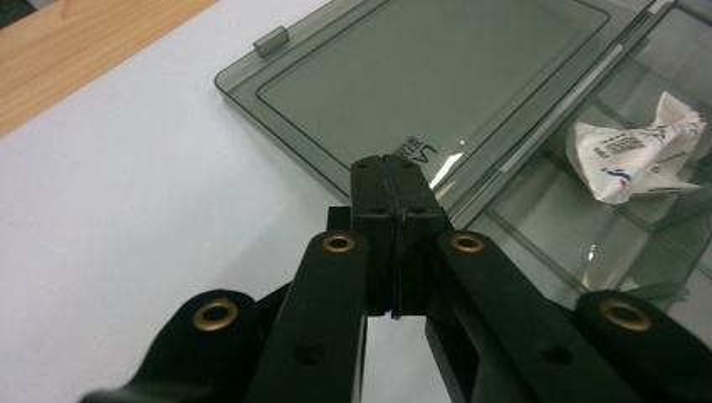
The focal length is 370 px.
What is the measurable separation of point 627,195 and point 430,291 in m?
0.124

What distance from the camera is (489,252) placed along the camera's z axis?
0.075 metres

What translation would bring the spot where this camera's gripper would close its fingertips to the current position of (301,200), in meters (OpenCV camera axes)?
(-0.031, 0.004, 0.065)

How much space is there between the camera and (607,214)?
0.573 ft

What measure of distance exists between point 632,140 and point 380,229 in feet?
0.451

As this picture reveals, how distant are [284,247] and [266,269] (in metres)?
0.012

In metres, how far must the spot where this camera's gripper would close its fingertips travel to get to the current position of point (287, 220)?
0.071

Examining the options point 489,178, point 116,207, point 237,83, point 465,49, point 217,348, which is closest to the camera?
point 217,348

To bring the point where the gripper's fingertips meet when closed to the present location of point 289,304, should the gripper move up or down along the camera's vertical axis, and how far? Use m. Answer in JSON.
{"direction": "down", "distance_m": 0.022}

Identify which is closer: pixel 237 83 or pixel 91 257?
pixel 91 257

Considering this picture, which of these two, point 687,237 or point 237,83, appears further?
point 237,83

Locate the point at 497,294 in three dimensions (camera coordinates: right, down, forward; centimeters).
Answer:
(2.4, 1.6, 6.2)

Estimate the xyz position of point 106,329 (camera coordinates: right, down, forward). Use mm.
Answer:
(-100, 51, 145)

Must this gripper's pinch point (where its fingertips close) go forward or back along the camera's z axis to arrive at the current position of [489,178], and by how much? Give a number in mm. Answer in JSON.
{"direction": "forward", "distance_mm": 31}

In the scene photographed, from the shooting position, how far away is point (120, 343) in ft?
0.470

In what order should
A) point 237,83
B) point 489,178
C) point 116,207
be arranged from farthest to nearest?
point 237,83 > point 116,207 > point 489,178

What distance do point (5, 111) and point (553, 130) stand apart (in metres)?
0.280

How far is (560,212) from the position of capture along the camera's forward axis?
0.571 feet

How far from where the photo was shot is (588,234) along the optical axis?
0.170 m

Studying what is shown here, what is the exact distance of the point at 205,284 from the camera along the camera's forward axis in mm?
154

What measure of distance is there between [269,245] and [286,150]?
1.96 inches

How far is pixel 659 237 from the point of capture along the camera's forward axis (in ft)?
0.560

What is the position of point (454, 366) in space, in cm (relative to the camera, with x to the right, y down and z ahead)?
(1.9, 3.3, 7.2)

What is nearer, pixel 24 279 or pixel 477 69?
pixel 24 279

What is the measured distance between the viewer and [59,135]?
178 mm

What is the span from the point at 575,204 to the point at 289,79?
0.522ft

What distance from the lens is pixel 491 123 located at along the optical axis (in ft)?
0.632
